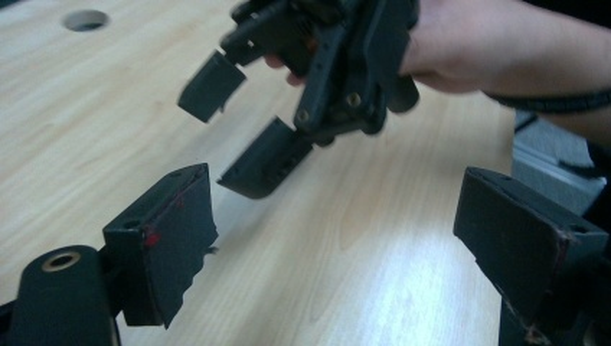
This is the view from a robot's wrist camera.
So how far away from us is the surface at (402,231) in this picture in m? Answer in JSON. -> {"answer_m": 0.264}
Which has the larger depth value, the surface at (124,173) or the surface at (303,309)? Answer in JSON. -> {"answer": "surface at (124,173)"}
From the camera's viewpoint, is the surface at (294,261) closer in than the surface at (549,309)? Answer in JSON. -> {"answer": false}
